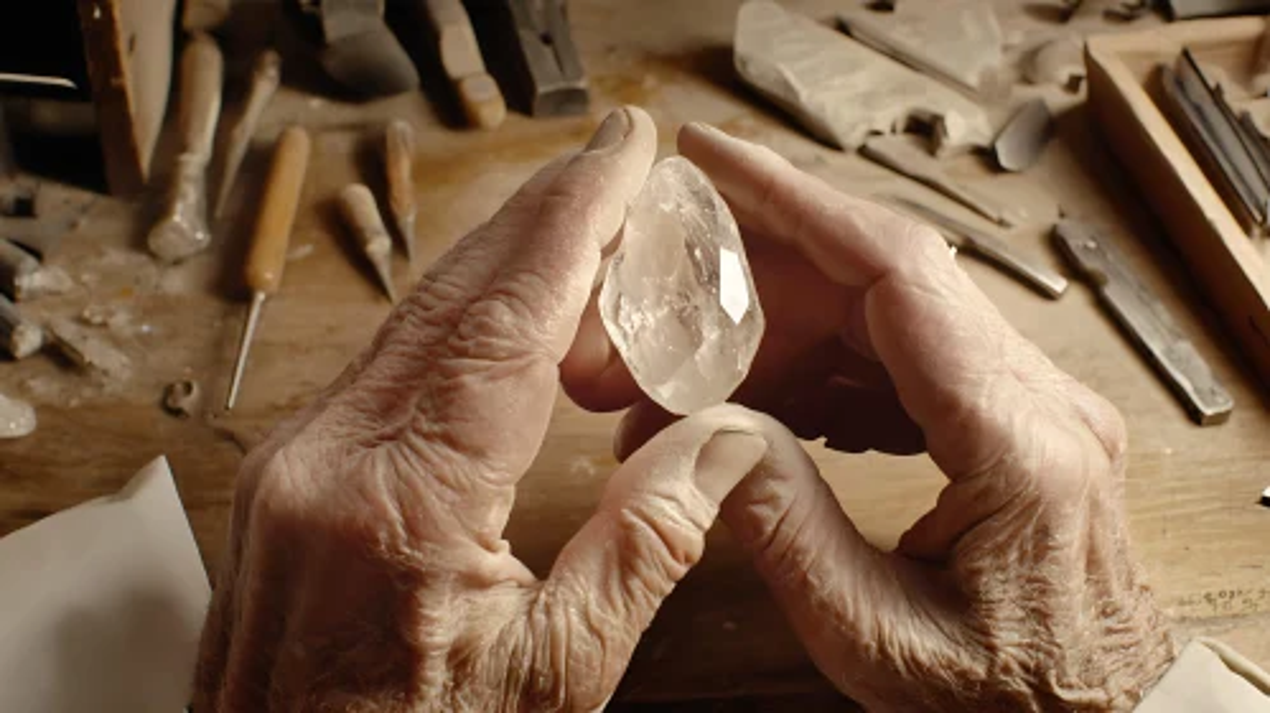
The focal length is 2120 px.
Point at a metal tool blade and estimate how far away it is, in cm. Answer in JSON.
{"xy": [1146, 322], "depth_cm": 103.3}
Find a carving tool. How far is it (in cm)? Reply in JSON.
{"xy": [271, 238], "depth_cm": 103.6}
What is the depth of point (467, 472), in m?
0.76
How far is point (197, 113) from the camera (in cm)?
109.1
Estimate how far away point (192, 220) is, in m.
1.05
